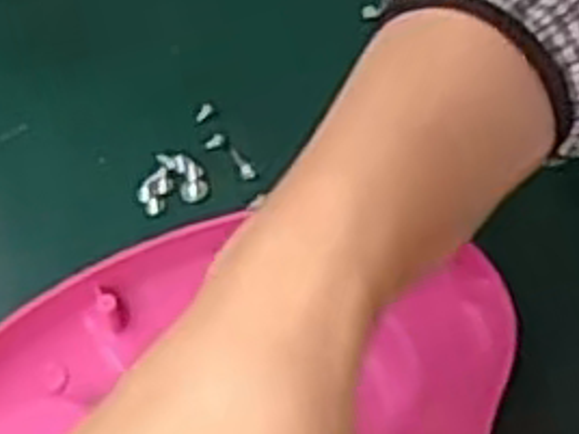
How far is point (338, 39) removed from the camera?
541mm

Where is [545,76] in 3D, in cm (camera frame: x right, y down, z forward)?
(7.0, -3.9, 37.1)

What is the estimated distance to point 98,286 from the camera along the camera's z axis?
41.9cm

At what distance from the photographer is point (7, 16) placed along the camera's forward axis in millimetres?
554

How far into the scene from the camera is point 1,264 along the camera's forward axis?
0.488m

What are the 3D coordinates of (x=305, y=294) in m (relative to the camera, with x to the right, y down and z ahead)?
(0.003, 0.018, 0.304)

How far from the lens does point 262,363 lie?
298 mm

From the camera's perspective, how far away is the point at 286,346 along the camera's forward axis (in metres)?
0.299

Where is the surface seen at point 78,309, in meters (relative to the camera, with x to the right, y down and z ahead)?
(-0.068, 0.030, 0.418)

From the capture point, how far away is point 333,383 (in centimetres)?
29.9

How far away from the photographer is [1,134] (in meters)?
0.523

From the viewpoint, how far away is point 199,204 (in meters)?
0.494

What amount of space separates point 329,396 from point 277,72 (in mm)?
254
